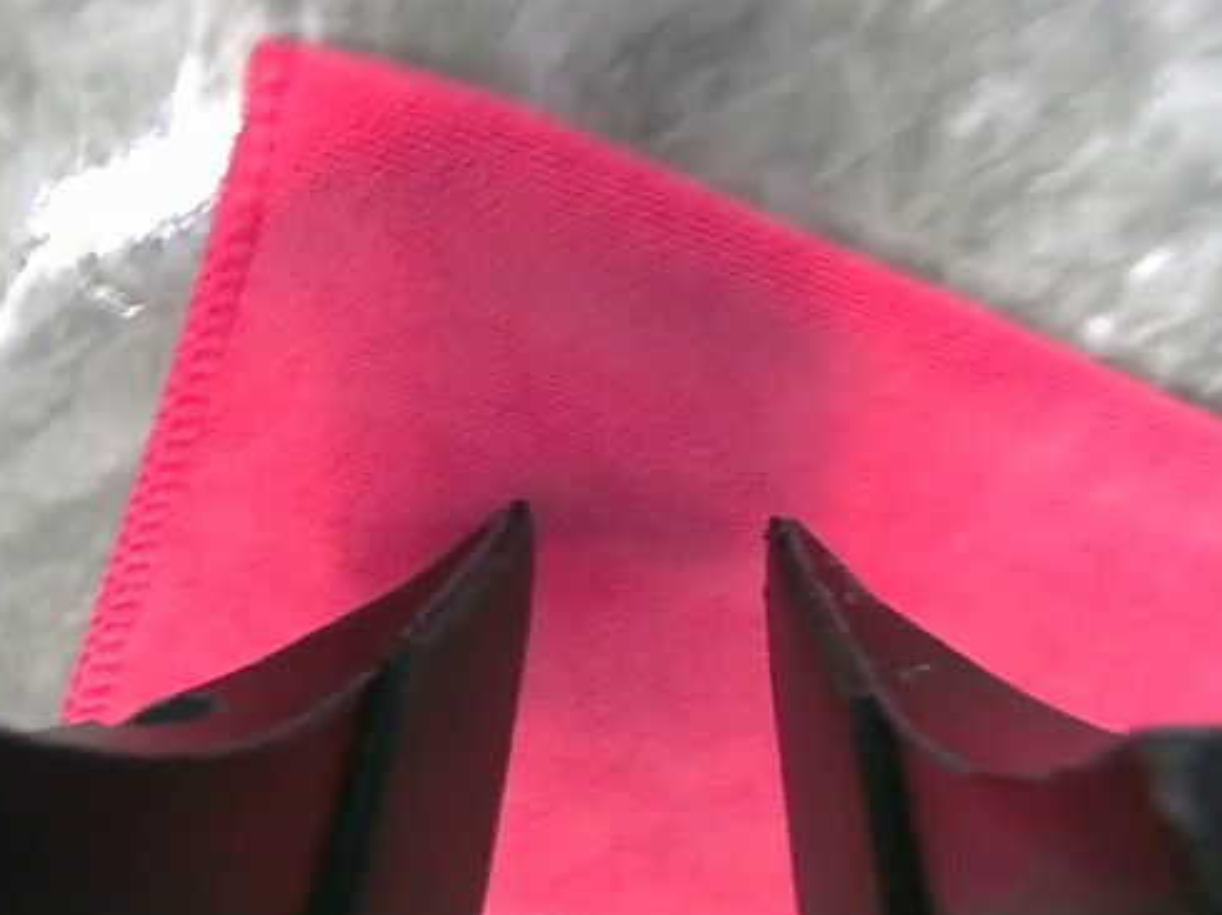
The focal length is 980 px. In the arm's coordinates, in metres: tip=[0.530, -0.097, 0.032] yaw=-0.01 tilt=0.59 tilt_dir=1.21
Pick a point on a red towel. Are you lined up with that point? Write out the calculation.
Red towel: at (466, 311)
Spot straight below the gripper: (633, 502)
Gap right in the image ~ -0.024 m
Gap up in the image ~ 0.034 m
Image right, in the arm's axes = (cos(yaw), sin(yaw)) = (cos(-0.01), sin(-0.01)) = (1.000, -0.010)
Image up, in the arm's axes = (-sin(yaw), cos(yaw)) = (0.010, 1.000)
Move = gap right * image right + gap up * image up = -0.024 * (1.000, -0.010) + 0.034 * (0.010, 1.000) = (-0.024, 0.034) m
Target = tip + move = (0.530, -0.097) + (-0.024, 0.034) = (0.506, -0.063) m
Distance to move = sqrt((-0.024)**2 + 0.034**2) = 0.042 m
Lined up (within 0.02 m)? 0.042 >= 0.02, so no
